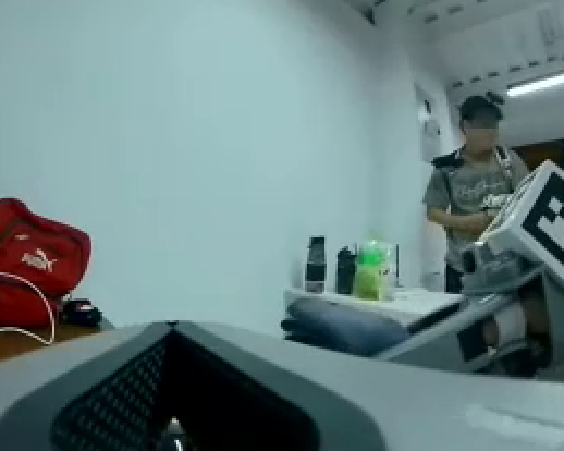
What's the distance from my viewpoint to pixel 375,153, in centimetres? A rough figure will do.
about 236 cm
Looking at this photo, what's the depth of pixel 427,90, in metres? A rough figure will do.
about 2.75 m
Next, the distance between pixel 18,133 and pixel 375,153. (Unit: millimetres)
about 2173 mm
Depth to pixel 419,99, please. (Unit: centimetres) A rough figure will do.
about 255 cm
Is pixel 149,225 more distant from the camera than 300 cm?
no
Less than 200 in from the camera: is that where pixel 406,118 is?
yes
